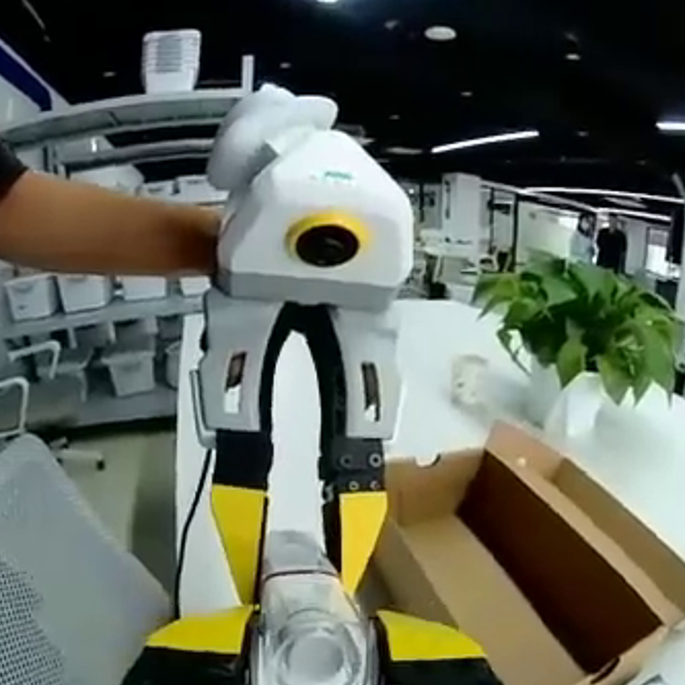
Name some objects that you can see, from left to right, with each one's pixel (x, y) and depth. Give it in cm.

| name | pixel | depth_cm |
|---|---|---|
| white storage bin | [27, 297] | 187.7 |
| white storage bin | [77, 293] | 196.4 |
| white storage bin | [132, 371] | 236.0 |
| white storage bin | [134, 286] | 211.9 |
| white storage bin | [169, 58] | 157.4 |
| metal storage shelf | [173, 305] | 210.7 |
| green potted plant | [564, 321] | 57.9 |

